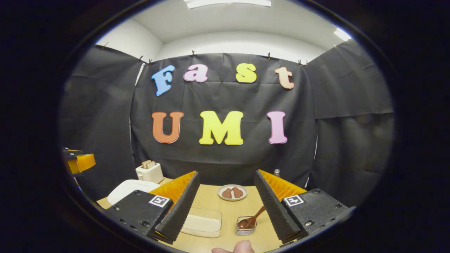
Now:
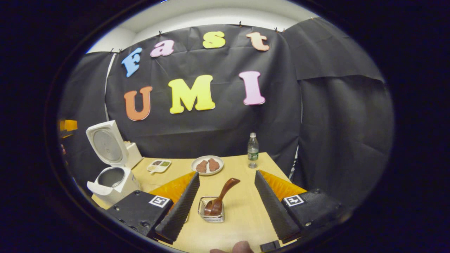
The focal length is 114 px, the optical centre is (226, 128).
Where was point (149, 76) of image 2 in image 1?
[181, 101]
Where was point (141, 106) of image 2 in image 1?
[169, 130]
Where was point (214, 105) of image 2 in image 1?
[242, 141]
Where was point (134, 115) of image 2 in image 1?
[161, 137]
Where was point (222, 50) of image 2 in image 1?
[253, 86]
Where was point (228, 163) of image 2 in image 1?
[251, 192]
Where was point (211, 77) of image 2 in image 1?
[241, 114]
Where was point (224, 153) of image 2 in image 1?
[247, 184]
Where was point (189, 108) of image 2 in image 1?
[218, 141]
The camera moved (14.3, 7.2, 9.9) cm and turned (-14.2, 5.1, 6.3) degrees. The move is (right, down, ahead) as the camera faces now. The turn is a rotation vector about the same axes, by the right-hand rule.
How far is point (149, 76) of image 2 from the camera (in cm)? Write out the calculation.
Same point in image 1: (181, 101)
Lens distortion: too large to triangulate
Depth by eye ≈ 71.1 cm
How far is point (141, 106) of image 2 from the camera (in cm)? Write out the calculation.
Same point in image 1: (169, 130)
Lens distortion: too large to triangulate
Depth by eye ≈ 75.2 cm
